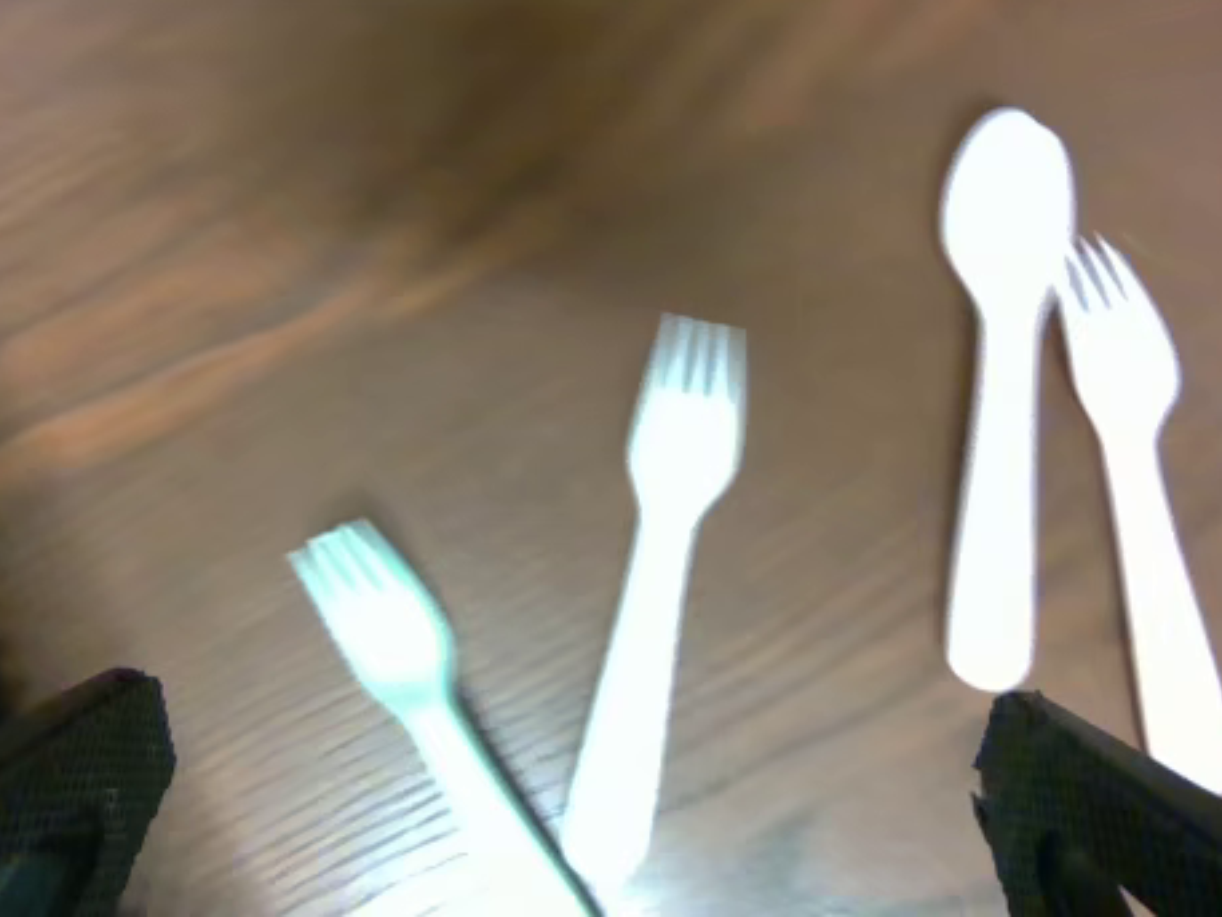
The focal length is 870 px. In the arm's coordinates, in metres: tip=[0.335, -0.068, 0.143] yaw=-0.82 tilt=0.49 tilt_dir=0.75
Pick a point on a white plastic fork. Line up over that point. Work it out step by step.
White plastic fork: at (1124, 364)
Spot straight below the gripper: (569, 587)
Gap right in the image ~ 0.158 m
Gap up in the image ~ 0.065 m
Image right, in the arm's axes = (cos(yaw), sin(yaw)) = (cos(-0.82), sin(-0.82)) = (0.682, -0.731)
Image up, in the arm's axes = (-sin(yaw), cos(yaw)) = (0.731, 0.682)
Move = gap right * image right + gap up * image up = 0.158 * (0.682, -0.731) + 0.065 * (0.731, 0.682) = (0.155, -0.071) m
Goal = tip + move = (0.335, -0.068) + (0.155, -0.071) = (0.490, -0.139) m
Length of the move = sqrt(0.155**2 + (-0.071)**2) = 0.170 m
Already lined up (within 0.02 m)? 0.170 >= 0.02, so no
